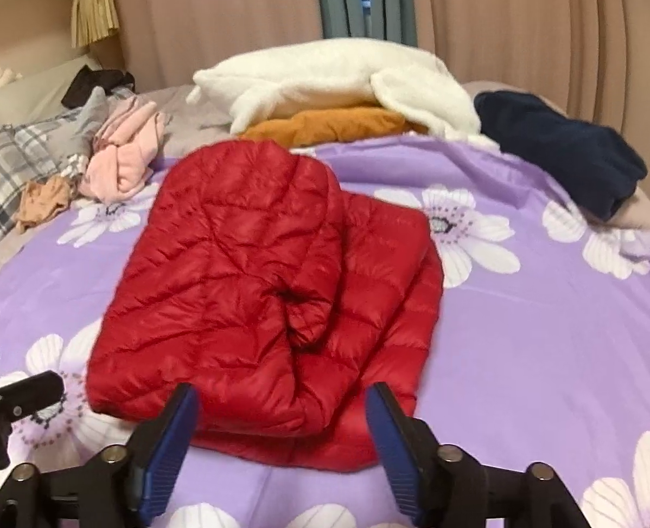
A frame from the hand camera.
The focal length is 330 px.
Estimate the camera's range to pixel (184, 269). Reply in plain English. Pixel (184, 269) lies at roughly 0.209 metres from the camera.
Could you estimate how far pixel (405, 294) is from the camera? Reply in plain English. The z-distance from the camera to pixel (405, 294) is 0.240 metres.
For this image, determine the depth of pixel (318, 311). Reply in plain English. Seen from the camera, pixel (318, 311) lies at a depth of 0.193 metres.
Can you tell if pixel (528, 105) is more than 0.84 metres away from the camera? No
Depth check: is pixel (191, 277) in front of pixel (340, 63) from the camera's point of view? Yes
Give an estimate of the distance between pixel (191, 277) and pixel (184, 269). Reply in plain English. Measured point to point, pixel (191, 277) and pixel (184, 269) are 0.009 metres apart.
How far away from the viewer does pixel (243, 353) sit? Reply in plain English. From the lens, pixel (243, 353) is about 0.163 metres away.
